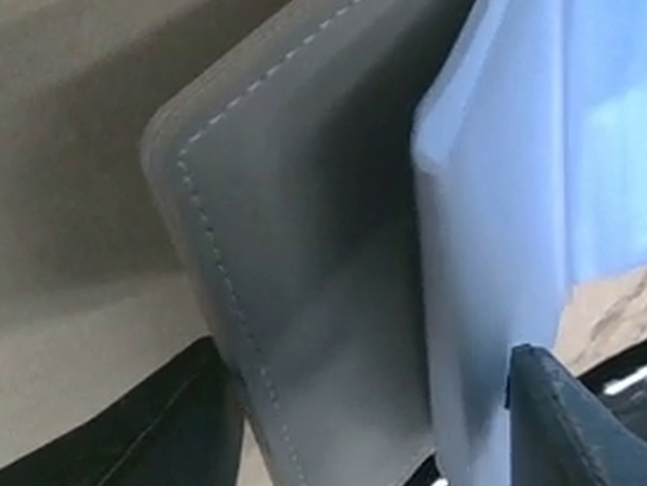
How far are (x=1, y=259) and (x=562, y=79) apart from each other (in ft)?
0.286

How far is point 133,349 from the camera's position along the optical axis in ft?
0.554

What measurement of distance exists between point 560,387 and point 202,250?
0.046m

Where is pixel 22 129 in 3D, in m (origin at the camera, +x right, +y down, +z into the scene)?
(-0.038, -0.015, 0.133)

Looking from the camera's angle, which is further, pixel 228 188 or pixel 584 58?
pixel 584 58

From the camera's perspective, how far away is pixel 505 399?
15.4 cm

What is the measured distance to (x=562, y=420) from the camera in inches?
4.39

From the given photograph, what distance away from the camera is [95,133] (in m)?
0.139

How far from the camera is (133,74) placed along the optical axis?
0.135 meters

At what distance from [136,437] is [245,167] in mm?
32

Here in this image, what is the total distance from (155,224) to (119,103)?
2.3 centimetres

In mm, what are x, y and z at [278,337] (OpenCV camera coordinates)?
(-5, 12, 132)

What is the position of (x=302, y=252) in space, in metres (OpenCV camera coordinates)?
(-0.002, 0.001, 0.129)

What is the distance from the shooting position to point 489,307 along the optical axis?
138 millimetres

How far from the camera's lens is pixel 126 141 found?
0.464 feet

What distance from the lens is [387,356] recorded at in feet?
0.502

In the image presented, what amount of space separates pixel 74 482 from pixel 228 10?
66mm

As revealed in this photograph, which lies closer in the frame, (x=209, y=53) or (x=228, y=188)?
(x=228, y=188)

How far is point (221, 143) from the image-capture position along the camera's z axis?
11.3cm

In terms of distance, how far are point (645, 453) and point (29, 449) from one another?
0.355 ft
